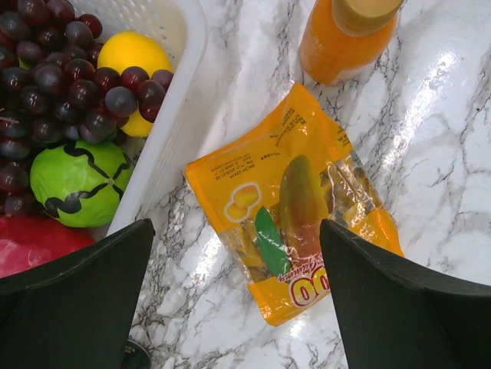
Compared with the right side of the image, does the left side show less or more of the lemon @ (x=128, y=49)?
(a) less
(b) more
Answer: b
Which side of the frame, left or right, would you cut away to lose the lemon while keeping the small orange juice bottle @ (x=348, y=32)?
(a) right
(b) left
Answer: b
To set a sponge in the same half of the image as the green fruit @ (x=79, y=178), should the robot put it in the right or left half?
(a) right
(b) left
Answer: b
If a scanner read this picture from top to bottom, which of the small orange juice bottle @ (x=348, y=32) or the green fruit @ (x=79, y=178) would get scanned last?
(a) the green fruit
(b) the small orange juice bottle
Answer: a
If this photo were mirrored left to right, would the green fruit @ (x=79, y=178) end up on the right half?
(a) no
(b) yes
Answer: b
